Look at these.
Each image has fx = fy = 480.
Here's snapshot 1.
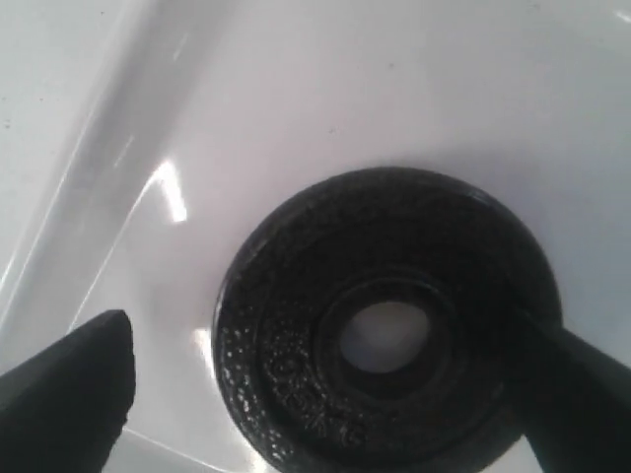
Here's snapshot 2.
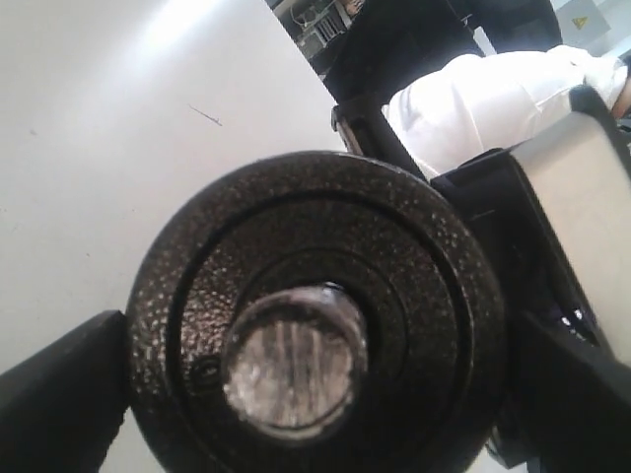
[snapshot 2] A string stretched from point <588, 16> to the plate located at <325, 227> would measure 138.0 in.
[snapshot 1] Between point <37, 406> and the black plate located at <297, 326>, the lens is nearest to point <37, 406>.
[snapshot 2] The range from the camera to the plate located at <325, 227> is 4.5 in.
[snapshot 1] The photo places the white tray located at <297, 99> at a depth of 5.4 in.
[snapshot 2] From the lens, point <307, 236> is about 4.5 in away.
